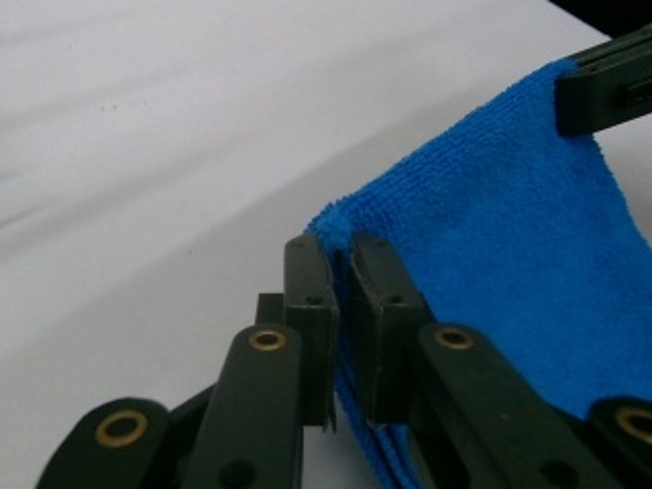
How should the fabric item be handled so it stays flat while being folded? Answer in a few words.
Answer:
Hold by the corners, keep it taut
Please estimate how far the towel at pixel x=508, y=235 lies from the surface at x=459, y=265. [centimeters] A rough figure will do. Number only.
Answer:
3
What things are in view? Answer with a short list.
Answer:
Blue cloth, black grippers, white surface
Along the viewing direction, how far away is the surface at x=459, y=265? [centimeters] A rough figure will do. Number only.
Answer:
14
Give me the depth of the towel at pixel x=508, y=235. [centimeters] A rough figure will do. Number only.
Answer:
16
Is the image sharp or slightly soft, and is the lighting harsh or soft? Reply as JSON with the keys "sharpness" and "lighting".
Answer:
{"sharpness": "slightly soft", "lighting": "soft"}
